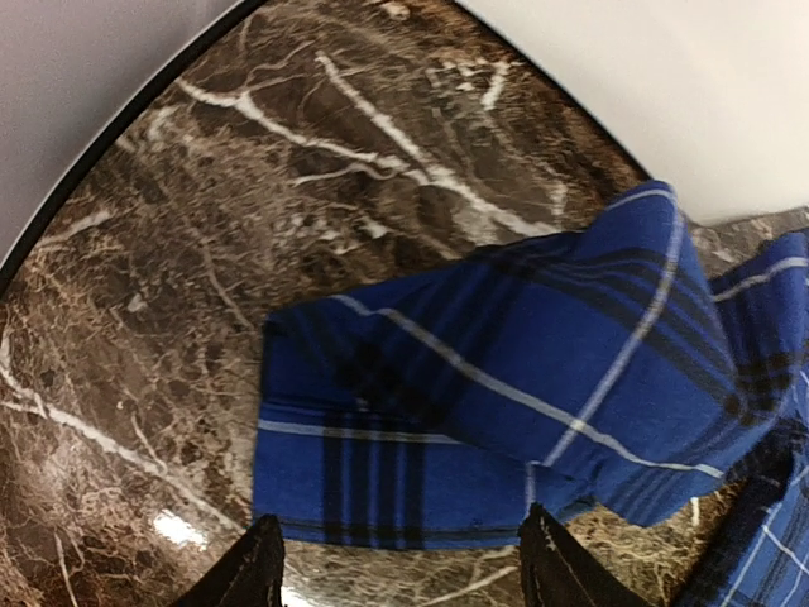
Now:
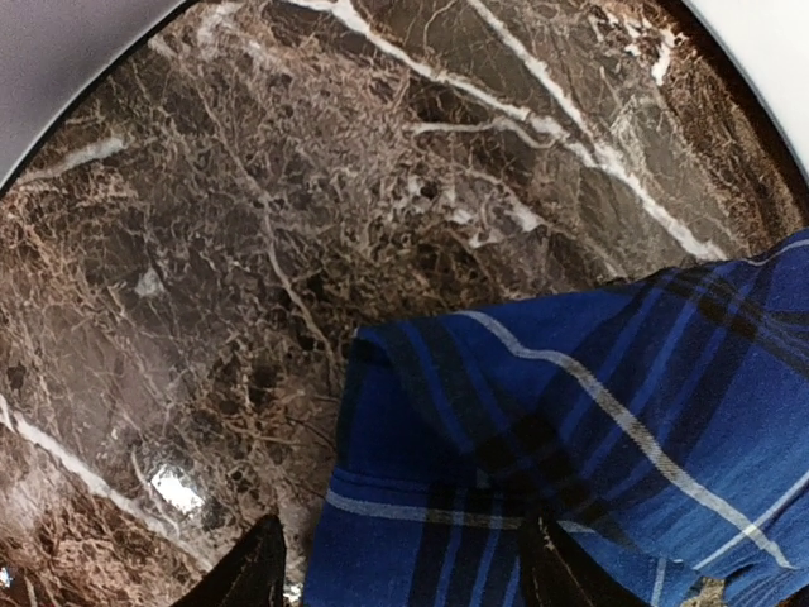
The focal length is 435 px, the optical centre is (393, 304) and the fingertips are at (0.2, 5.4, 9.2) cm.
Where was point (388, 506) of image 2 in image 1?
[297, 425]
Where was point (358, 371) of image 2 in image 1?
[269, 341]
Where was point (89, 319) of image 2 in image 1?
[98, 331]
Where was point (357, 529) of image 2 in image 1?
[278, 443]
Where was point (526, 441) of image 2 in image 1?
[365, 363]
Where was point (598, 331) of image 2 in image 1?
[416, 292]
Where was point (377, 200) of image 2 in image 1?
[273, 233]
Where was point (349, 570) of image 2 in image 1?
[278, 476]
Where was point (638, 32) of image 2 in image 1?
[473, 70]
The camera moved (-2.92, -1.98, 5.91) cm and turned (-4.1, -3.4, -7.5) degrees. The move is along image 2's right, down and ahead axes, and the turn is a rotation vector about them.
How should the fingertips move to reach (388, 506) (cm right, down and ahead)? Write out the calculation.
Same point in image 1: (297, 425)
Lens distortion: small
Without the rotation = (297, 425) rotated by (4.1, 3.4, 7.5) degrees = (313, 379)
Disparity in y = 379 - 506 = -127 px
Pixels from centre = 379 - 304 = 75 px
Depth = (focal length * move down - pixels from centre * move ahead) / disparity = (435 * (-1.98) - 75 * 5.91) / (-127) = (-861.3 - 443.25) / (-127) = -1304.55 / (-127) = 10.3 cm
Right of the camera ≈ -0.1 cm
Down from the camera ≈ 5.2 cm
Offset = (right, down, depth) - fingertips = (-0.1, 5.2, 10.3) - (0.2, 5.4, 9.2) = (-0.3, -0.2, 1.1) cm
Between the fingers? maybe
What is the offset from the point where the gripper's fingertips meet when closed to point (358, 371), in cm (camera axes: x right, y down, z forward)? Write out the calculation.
Same point in image 1: (269, 341)
Lens distortion: small
Without the rotation = (269, 341) rotated by (4.1, 3.4, 7.5) degrees = (295, 295)
Disparity in y = 295 - 371 = -76 px
Pixels from centre = 295 - 304 = -9 px
Depth = (focal length * move down - pixels from centre * move ahead) / disparity = (435 * (-1.98) - (-9) * 5.91) / (-76) = (-861.3 - (-53.19)) / (-76) = -808.11 / (-76) = 10.6 cm
Right of the camera = (x - centre x) * depth / focal length = (358 - 393) * 10.6 / 435 = -0.9 cm
Down from the camera = (y - centre y) * depth / focal length = (371 - 304) * 10.6 / 435 = 1.6 cm
Offset = (right, down, depth) - fingertips = (-0.9, 1.6, 10.6) - (0.2, 5.4, 9.2) = (-1.1, -3.8, 1.4) cm
Between the fingers? no
